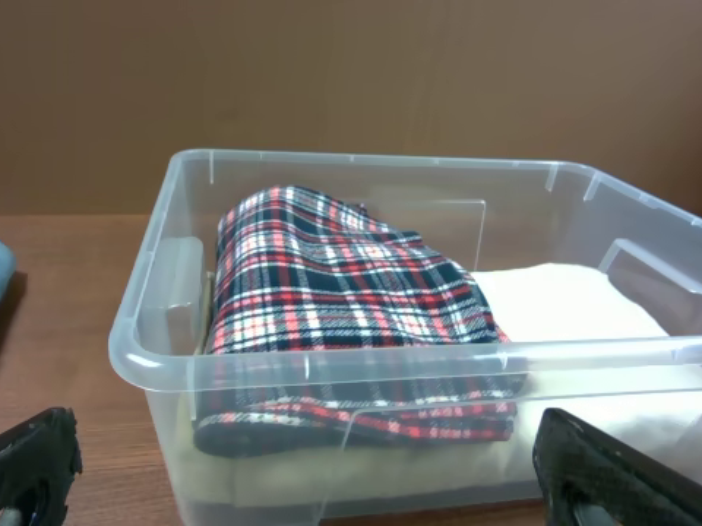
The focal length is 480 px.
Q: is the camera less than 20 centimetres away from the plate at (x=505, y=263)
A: No plate in view
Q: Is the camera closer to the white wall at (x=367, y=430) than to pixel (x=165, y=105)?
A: Not in the image
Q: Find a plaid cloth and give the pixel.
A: (x=338, y=285)
